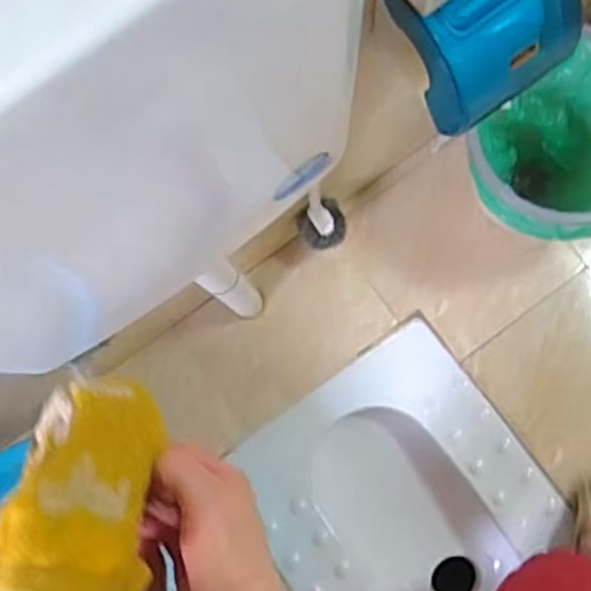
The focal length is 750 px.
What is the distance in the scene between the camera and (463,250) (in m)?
1.20

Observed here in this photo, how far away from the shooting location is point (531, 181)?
1.18m

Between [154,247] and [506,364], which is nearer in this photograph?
[154,247]

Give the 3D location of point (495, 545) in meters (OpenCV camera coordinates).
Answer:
(0.332, 0.415, 1.209)

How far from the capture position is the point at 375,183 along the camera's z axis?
3.977 feet

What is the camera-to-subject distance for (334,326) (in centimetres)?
119.9

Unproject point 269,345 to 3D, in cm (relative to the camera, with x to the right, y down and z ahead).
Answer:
(-4.1, 8.0, 119.3)

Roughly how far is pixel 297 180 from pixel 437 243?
0.68 metres

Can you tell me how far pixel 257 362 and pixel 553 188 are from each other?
1.783 feet

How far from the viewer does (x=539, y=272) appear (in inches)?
46.62

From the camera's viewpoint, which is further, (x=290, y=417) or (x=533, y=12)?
(x=290, y=417)

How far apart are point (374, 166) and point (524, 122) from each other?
244 millimetres

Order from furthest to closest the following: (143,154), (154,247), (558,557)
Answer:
(558,557), (154,247), (143,154)

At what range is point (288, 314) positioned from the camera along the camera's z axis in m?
1.20

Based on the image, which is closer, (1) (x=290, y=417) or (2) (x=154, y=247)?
(2) (x=154, y=247)

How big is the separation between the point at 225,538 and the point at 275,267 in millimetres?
858

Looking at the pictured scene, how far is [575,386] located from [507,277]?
206mm

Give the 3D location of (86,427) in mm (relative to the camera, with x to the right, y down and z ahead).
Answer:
(-102, 65, 373)

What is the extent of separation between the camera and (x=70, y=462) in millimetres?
347

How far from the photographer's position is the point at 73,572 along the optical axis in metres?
0.32

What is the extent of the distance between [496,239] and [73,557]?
3.233ft

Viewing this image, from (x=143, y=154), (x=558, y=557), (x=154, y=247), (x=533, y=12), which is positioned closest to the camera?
(x=143, y=154)

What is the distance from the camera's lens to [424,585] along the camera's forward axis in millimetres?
1254
